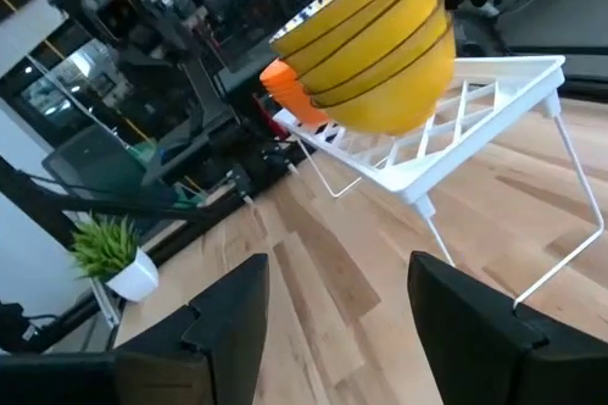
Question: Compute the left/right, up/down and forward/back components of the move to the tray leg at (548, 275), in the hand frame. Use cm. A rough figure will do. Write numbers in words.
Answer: right: eighteen centimetres, down: eleven centimetres and forward: eighteen centimetres

